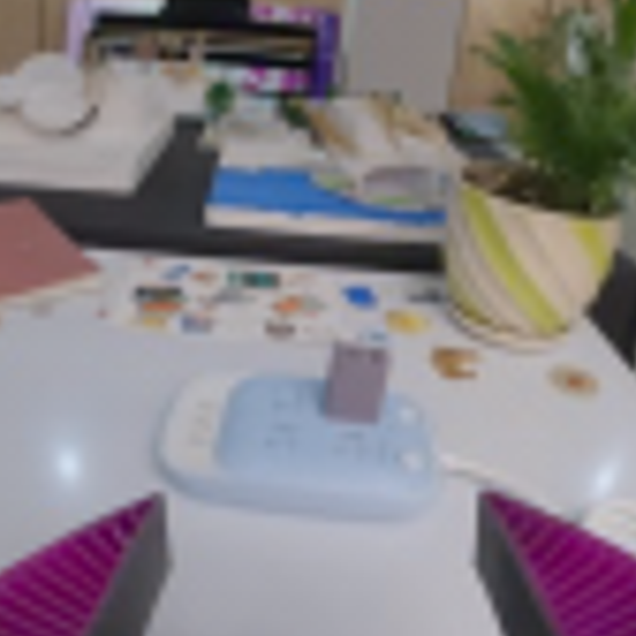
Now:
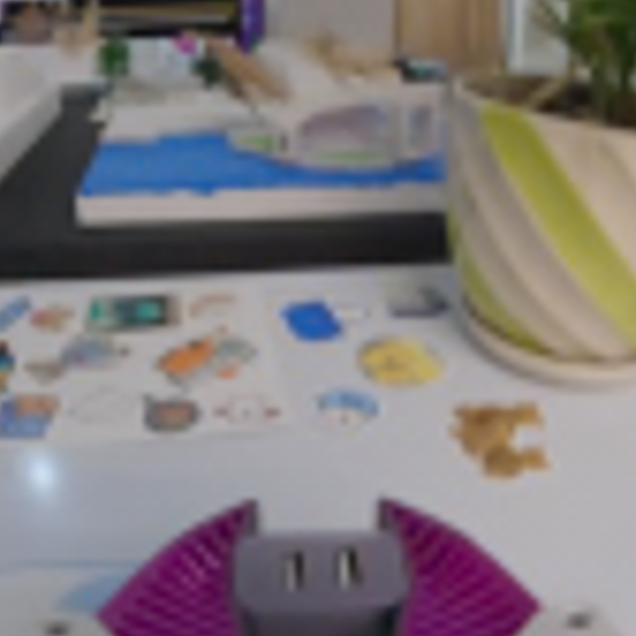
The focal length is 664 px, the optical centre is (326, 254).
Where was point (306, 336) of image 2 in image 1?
[356, 303]
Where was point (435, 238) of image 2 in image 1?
[437, 259]
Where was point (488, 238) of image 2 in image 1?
[461, 259]
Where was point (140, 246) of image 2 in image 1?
[250, 244]
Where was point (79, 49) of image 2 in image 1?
[186, 82]
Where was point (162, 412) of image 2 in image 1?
[275, 328]
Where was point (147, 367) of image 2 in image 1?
[265, 307]
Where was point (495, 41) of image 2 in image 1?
hidden
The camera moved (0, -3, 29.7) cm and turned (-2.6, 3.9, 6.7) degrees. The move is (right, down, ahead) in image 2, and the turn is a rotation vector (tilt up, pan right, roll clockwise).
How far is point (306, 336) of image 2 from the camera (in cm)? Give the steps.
Match in image 1: (356, 303)
Lens distortion: small
Corrected for the turn = (356, 303) rotated by (2.6, -3.9, -6.7) degrees = (315, 272)
Parallax in y = 272 − 336 = -64 px
Pixels from centre = 272 − 254 = 18 px
Depth = (focal length × move down − pixels from centre × move ahead) / parallax = (664 × (-3) − 18 × 29.7) / (-64) = (-1992 − 534.6) / (-64) = -2526.6 / (-64) = 39.5 cm
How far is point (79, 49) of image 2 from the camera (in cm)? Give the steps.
Match in image 1: (186, 82)
Lens distortion: too large to triangulate
Estimated depth ≈ 125.8 cm
